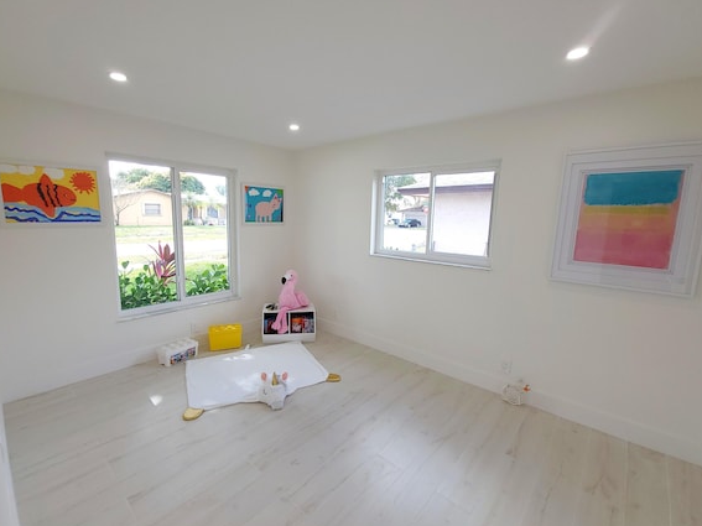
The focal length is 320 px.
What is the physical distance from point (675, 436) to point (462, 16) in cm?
279

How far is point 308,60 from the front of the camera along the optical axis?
5.79 ft

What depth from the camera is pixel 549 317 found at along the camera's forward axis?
246 centimetres

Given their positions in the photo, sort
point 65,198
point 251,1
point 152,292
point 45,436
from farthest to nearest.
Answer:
point 152,292, point 65,198, point 45,436, point 251,1

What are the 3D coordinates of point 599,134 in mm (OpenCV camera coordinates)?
(1677, -868, 2173)

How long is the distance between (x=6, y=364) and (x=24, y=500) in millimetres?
1243

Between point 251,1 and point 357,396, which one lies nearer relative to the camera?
point 251,1

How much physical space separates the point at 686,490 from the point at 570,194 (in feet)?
6.16

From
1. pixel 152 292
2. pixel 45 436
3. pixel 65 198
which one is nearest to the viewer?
pixel 45 436

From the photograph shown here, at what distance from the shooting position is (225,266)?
3786mm

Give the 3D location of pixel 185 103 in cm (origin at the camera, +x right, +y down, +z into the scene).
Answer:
(-130, -125, 244)

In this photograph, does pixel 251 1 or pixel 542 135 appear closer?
pixel 251 1

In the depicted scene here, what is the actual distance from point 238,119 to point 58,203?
159cm

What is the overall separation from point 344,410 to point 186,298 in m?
2.14

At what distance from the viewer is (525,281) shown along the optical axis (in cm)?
254

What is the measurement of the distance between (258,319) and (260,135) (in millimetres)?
2206

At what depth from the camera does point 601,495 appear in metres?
1.78

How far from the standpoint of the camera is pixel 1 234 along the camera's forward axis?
223 centimetres

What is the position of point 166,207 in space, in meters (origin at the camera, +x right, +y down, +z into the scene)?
(-1.89, -0.57, 3.19)

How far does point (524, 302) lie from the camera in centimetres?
256

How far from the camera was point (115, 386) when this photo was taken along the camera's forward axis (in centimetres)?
260

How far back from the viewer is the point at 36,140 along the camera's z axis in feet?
7.63

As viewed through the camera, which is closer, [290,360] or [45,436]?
[45,436]
